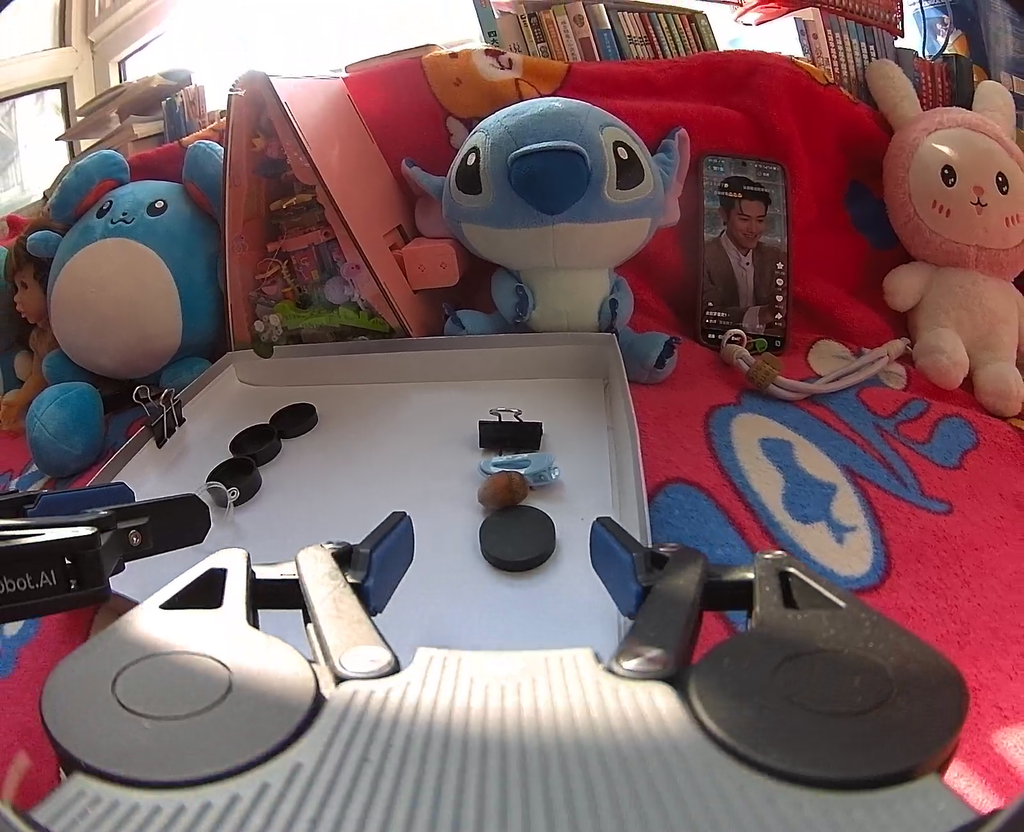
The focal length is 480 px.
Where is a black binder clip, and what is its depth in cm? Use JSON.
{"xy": [511, 432], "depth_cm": 25.4}
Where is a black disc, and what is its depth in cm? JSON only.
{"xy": [517, 536], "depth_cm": 20.2}
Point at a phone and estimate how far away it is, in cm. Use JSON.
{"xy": [746, 250], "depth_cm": 33.4}
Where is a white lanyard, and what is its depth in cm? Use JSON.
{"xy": [802, 387], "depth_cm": 26.7}
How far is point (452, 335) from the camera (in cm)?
31.7
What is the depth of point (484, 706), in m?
0.048
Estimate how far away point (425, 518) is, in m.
0.224
